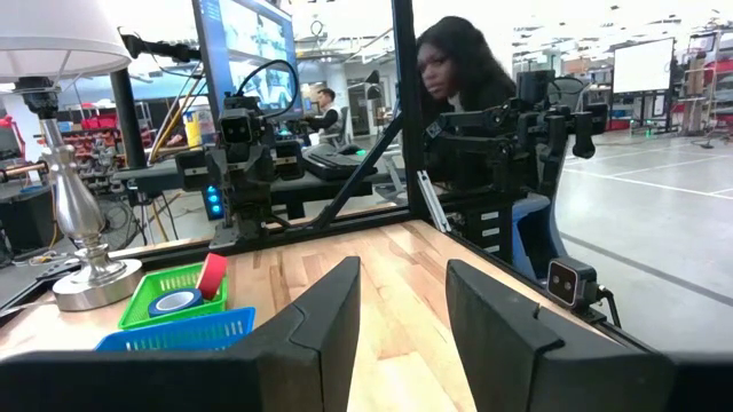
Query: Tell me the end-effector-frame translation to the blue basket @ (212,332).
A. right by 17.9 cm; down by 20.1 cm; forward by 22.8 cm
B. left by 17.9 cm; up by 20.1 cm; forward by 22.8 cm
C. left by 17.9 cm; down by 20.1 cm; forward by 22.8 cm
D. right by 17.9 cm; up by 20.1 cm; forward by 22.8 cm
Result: C
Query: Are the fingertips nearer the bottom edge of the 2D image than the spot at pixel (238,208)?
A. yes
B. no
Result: A
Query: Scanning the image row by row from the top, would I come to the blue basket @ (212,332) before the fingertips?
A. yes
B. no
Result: B
